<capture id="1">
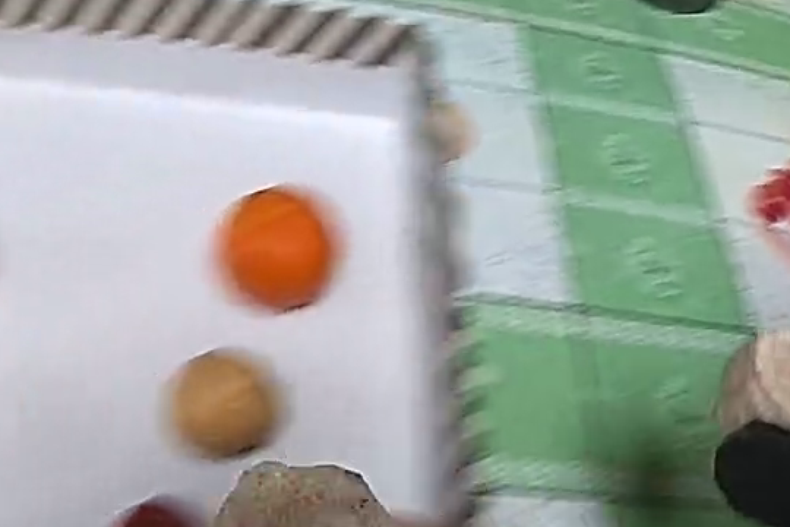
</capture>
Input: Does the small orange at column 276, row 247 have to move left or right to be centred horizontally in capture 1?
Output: right
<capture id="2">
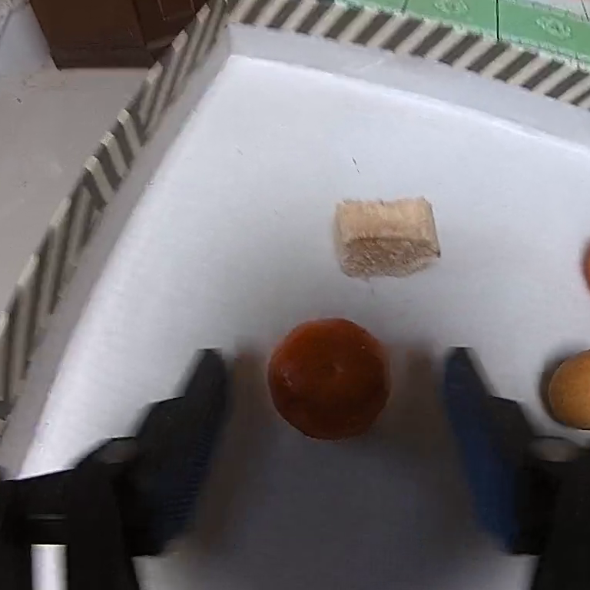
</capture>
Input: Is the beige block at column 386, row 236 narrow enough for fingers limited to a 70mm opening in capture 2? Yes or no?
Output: yes
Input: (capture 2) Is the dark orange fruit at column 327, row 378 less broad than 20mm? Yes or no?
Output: no
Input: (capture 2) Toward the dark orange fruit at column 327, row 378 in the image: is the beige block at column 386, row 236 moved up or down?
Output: down
